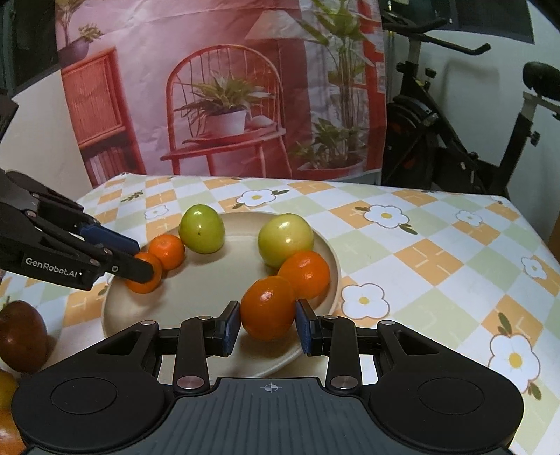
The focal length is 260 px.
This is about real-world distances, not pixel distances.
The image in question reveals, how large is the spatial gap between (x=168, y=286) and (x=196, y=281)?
0.092 feet

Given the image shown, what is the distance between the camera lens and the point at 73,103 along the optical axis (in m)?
0.576

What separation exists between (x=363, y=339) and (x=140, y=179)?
0.583 meters

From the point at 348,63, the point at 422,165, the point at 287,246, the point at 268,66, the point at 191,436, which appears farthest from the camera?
the point at 422,165

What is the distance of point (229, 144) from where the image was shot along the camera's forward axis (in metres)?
0.870

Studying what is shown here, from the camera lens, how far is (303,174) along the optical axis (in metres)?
1.042

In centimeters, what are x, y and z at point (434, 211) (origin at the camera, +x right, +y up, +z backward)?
(21.6, 4.3, -28.8)

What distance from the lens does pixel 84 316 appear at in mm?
207

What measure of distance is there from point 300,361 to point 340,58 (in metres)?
1.069

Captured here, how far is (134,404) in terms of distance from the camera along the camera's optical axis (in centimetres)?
4.4

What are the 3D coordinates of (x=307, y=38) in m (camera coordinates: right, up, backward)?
(0.145, 0.759, -0.731)

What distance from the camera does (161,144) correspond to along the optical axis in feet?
2.570

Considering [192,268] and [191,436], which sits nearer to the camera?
[191,436]

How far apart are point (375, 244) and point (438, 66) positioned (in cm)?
135.6

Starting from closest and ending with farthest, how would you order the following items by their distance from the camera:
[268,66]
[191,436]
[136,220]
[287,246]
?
[191,436]
[287,246]
[136,220]
[268,66]

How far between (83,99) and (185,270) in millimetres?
793

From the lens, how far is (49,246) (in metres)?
0.110

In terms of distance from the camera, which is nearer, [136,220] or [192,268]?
[192,268]

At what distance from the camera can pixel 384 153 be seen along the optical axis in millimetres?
1175

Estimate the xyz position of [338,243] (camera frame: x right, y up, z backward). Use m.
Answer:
(0.072, 0.002, -0.259)

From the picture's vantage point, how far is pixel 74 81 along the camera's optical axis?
1.759 ft

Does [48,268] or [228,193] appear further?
[228,193]

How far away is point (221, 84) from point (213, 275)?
30.19 inches
